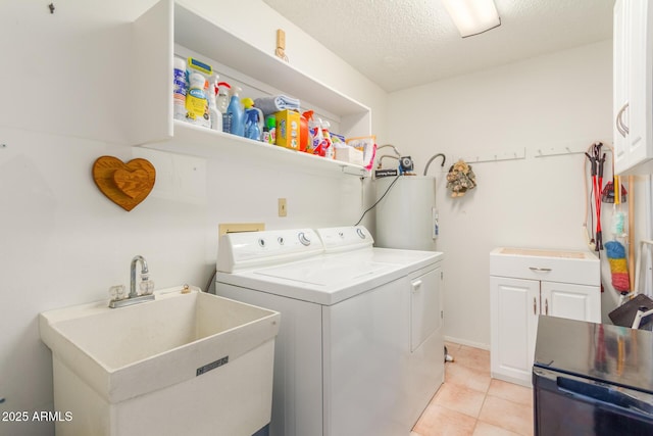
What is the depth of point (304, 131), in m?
1.709
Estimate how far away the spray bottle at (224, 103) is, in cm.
138.2
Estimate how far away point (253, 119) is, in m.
1.467
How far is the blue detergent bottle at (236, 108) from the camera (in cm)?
138.3
